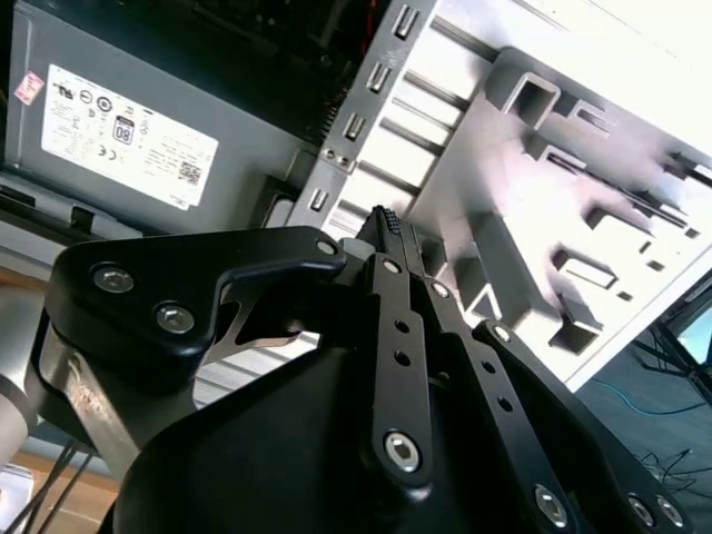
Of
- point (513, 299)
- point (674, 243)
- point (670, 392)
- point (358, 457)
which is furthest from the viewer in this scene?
point (670, 392)

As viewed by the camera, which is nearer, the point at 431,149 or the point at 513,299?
the point at 513,299

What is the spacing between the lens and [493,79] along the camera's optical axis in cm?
32.2

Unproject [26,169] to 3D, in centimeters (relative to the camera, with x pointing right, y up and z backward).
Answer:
(-16.3, 4.7, -21.6)

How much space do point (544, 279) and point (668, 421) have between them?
182.2 cm

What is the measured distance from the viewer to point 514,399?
8.9 centimetres

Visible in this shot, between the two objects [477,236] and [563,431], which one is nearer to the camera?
[563,431]

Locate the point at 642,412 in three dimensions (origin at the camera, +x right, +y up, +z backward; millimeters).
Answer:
(1136, -588, -1720)

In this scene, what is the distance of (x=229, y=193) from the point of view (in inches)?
8.60

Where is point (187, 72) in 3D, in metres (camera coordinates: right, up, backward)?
(-0.077, 0.088, -0.202)

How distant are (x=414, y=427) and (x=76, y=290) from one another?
59mm

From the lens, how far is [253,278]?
3.79 inches

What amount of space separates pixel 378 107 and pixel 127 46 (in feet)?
0.382

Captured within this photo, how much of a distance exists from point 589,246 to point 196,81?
349 millimetres

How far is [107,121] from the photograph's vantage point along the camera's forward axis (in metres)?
0.203

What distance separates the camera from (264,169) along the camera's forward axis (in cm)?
21.1

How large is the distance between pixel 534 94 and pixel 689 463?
7.498ft

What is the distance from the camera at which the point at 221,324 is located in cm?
9.7

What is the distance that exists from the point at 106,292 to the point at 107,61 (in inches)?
6.38

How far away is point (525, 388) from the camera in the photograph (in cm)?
10.7

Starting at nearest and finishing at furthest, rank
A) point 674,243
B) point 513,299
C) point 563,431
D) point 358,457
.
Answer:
point 358,457 → point 563,431 → point 513,299 → point 674,243

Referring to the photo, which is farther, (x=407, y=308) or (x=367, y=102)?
(x=367, y=102)

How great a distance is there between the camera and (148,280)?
0.262ft
